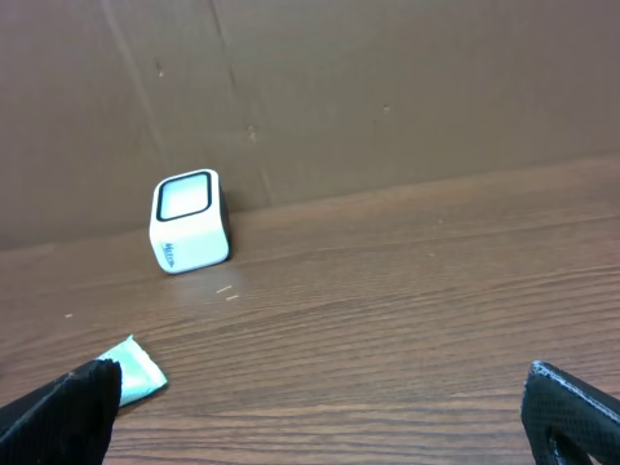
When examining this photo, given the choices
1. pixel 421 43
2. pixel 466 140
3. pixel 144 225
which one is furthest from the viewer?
pixel 144 225

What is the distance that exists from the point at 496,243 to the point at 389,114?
0.768ft

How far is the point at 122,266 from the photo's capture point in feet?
1.90

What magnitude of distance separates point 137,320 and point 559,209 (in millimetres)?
479

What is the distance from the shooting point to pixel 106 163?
0.65 meters

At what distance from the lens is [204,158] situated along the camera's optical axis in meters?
0.63

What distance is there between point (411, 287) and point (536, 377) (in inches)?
12.38

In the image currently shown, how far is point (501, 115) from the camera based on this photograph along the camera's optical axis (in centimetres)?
54.5

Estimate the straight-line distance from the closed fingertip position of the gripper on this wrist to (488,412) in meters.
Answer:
0.22

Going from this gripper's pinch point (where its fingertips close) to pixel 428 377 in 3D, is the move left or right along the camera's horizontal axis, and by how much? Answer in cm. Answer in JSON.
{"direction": "right", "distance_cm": 8.4}

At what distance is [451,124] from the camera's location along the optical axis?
55.8cm

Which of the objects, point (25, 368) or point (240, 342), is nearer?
point (240, 342)

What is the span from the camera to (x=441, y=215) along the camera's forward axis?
1.662 ft

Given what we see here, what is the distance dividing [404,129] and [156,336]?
0.40 metres

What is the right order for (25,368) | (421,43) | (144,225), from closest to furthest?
(25,368)
(421,43)
(144,225)

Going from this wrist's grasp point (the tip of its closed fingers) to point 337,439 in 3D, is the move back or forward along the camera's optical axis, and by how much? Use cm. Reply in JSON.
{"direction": "forward", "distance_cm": 18.1}

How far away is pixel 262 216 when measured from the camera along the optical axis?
0.62 m

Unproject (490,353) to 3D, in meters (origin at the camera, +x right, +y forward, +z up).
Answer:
(0.134, 0.308, -0.090)

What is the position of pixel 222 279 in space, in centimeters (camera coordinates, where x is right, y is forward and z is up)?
(-10.1, 49.0, -5.5)

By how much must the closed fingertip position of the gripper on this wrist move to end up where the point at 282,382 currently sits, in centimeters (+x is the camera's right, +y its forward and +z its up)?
(-2.3, 23.5, -8.4)

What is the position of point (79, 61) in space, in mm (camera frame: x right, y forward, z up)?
(-318, 581, 237)

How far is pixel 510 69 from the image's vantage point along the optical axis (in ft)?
1.70

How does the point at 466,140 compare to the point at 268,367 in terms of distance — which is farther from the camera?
the point at 466,140

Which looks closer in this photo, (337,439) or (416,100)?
(337,439)

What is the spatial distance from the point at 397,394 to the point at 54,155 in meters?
0.63

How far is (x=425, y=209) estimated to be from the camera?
1.726ft

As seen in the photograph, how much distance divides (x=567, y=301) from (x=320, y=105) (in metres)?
0.38
